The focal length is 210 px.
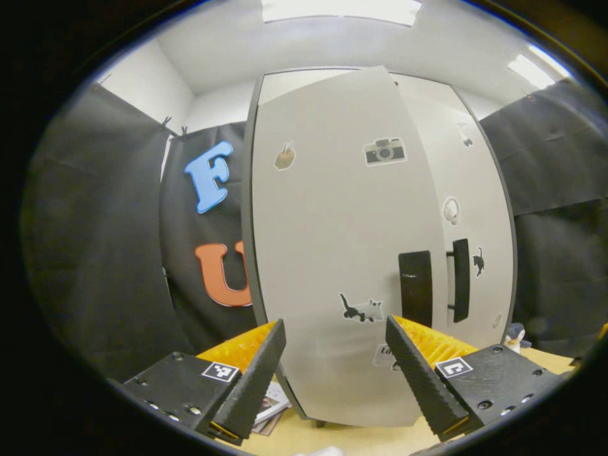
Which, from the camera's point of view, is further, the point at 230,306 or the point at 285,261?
the point at 230,306

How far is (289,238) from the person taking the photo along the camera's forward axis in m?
0.268

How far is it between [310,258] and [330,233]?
4.5 cm

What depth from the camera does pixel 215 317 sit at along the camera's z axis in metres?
0.763

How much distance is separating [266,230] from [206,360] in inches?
8.62

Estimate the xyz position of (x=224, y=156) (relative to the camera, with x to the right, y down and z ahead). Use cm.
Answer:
(-37.8, -36.7, 83.5)

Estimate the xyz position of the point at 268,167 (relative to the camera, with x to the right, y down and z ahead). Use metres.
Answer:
(-0.057, -0.103, 0.292)

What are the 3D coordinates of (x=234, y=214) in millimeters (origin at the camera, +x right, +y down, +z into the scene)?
(-293, -64, 816)

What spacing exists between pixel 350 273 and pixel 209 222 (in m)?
0.747

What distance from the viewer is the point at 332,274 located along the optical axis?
24.1cm

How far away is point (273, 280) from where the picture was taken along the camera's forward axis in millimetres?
270

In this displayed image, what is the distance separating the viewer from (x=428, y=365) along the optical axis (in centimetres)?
6.1

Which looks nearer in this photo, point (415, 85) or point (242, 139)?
point (415, 85)

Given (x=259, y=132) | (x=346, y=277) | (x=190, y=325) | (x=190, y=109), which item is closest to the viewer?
(x=346, y=277)

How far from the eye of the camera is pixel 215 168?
2.722ft

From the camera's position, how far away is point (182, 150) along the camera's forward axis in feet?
2.717

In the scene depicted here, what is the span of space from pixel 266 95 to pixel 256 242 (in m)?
0.326

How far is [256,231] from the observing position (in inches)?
11.28

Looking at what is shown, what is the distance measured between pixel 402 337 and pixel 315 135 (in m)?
0.295

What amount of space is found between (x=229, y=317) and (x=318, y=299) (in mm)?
715

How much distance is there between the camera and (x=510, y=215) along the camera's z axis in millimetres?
240

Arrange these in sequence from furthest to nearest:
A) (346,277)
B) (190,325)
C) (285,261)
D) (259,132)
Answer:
(190,325) → (259,132) → (285,261) → (346,277)

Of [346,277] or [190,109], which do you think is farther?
[190,109]
